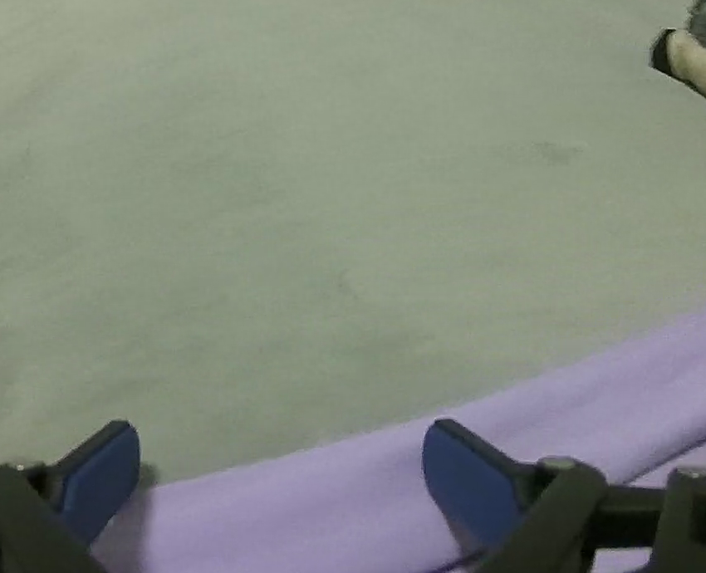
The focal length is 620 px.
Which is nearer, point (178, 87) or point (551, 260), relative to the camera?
point (551, 260)

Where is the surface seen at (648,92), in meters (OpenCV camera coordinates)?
(0.222, -0.142, 0.403)

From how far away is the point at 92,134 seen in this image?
0.284m

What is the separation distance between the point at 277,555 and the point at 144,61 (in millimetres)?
314

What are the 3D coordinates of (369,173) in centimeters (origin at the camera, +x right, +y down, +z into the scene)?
(0.8, -5.2, 27.9)

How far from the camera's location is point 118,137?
0.929 feet

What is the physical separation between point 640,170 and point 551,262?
0.390 ft

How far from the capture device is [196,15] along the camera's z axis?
414mm

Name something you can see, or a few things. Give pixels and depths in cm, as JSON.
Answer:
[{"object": "grey bed cover", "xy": [111, 183], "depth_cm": 25.5}]

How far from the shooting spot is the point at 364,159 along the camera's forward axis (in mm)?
287

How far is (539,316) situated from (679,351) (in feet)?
0.183

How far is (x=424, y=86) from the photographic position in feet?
1.157

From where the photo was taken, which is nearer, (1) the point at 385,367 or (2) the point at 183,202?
(1) the point at 385,367

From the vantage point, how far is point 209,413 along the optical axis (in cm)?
17.8

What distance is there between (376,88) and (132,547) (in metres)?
0.284

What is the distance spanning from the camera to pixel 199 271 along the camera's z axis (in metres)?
0.222

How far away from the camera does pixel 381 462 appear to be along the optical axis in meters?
0.165

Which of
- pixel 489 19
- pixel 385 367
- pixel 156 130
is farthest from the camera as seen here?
pixel 489 19
